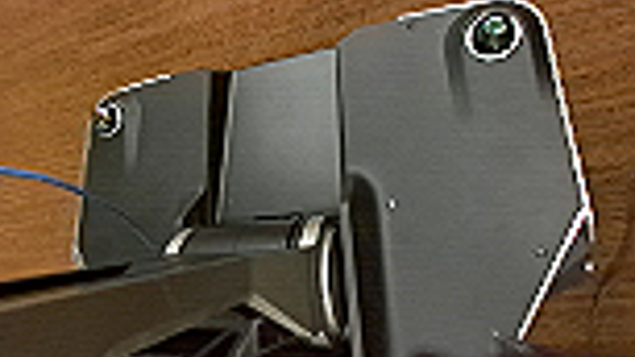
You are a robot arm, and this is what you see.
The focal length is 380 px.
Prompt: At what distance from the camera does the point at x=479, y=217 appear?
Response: Roughly 0.380 m from the viewpoint.

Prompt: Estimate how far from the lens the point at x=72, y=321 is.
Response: I'd say 0.146 m.

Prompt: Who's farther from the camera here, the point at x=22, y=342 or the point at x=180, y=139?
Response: The point at x=180, y=139 lies farther out.

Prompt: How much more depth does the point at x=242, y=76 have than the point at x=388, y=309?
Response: It's 0.169 m farther away.

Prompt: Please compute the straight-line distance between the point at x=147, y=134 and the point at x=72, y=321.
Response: Around 0.453 m, point to point.

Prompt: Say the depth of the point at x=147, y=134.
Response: It's 0.554 m away.

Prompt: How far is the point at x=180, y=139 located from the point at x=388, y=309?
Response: 0.359 m or so.

